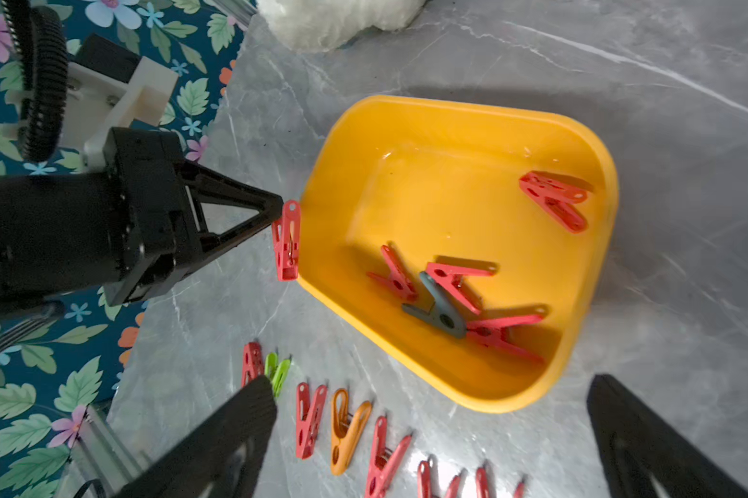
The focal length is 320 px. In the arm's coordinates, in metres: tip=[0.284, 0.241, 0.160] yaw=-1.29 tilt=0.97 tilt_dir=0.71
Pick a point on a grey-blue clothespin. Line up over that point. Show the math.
Grey-blue clothespin: at (443, 315)
Going straight down, the gripper lands at: (544, 369)
Offset right in the image ≈ -0.068 m
Offset up in the image ≈ 0.034 m
Image right, in the arm's axes = (cos(yaw), sin(yaw)) = (cos(-1.29), sin(-1.29)) = (0.277, -0.961)
Image up, in the arm's axes = (-sin(yaw), cos(yaw)) = (0.961, 0.277)
Move = offset right × image right + offset up × image up = -0.068 × (0.277, -0.961) + 0.034 × (0.961, 0.277) = (0.014, 0.075) m
New position = tip + move = (0.284, 0.241) + (0.014, 0.075) = (0.298, 0.316) m
Distance to move = √(0.014² + 0.075²) = 0.076 m
Lined up before the move (within 0.02 m)? 0.076 ≥ 0.02, so no
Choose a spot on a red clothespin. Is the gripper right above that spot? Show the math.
Red clothespin: at (551, 193)
Going straight down, the gripper lands at: (544, 369)
Offset right in the image ≈ 0.024 m
Offset up in the image ≈ 0.108 m
Image right, in the arm's axes = (cos(yaw), sin(yaw)) = (cos(-1.29), sin(-1.29)) = (0.277, -0.961)
Image up, in the arm's axes = (-sin(yaw), cos(yaw)) = (0.961, 0.277)
Move = offset right × image right + offset up × image up = 0.024 × (0.277, -0.961) + 0.108 × (0.961, 0.277) = (0.110, 0.007) m
New position = tip + move = (0.284, 0.241) + (0.110, 0.007) = (0.394, 0.248) m
Distance to move = √(0.110² + 0.007²) = 0.110 m
Lined up (within 0.02 m)? 0.110 ≥ 0.02, so no
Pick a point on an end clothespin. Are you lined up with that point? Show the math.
End clothespin: at (347, 423)
Going straight down, the gripper lands at: (544, 369)
Offset right in the image ≈ -0.169 m
Offset up in the image ≈ -0.045 m
Image right, in the arm's axes = (cos(yaw), sin(yaw)) = (cos(-1.29), sin(-1.29)) = (0.277, -0.961)
Image up, in the arm's axes = (-sin(yaw), cos(yaw)) = (0.961, 0.277)
Move = offset right × image right + offset up × image up = -0.169 × (0.277, -0.961) + (-0.045) × (0.961, 0.277) = (-0.090, 0.150) m
New position = tip + move = (0.284, 0.241) + (-0.090, 0.150) = (0.194, 0.391) m
Distance to move = √((-0.090)² + 0.150²) = 0.175 m
Lined up (within 0.02 m)? 0.175 ≥ 0.02, so no
